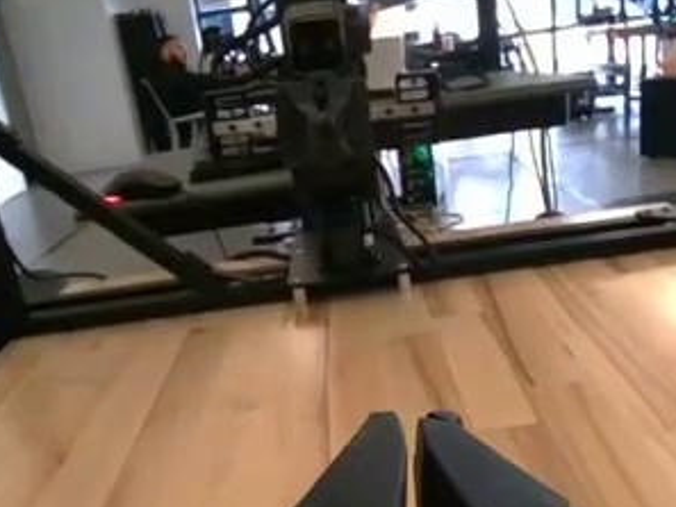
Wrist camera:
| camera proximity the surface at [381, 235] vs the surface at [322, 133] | the surface at [322, 133] |
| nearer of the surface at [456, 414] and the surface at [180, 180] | the surface at [456, 414] |
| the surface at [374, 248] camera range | 756 mm |
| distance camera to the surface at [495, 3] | 1393 mm |
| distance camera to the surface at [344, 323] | 669 mm |
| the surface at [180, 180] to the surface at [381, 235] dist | 472 mm |
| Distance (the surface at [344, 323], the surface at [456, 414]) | 208 mm |
